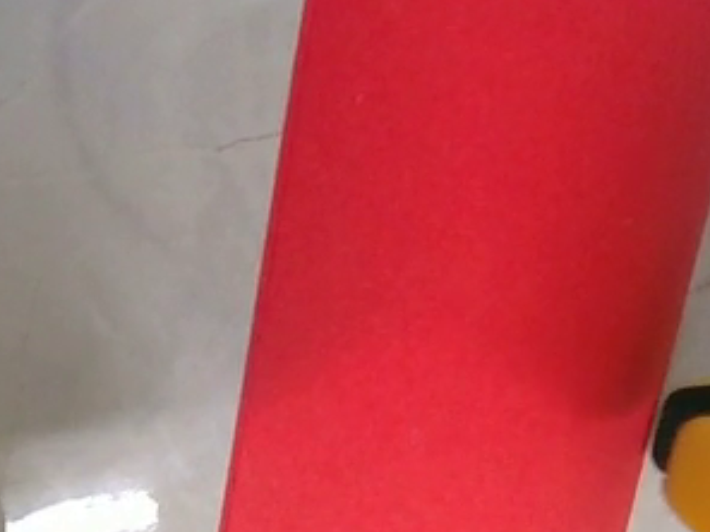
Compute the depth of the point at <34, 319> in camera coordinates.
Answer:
9.4 cm
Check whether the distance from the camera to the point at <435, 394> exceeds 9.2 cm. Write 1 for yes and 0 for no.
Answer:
1
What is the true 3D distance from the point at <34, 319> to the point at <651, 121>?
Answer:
10.9 cm
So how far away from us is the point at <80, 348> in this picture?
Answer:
9.8 cm
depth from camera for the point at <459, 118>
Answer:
12.9 cm
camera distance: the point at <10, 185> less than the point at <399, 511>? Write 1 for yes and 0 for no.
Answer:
1
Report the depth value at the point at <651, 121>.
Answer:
16.0 cm
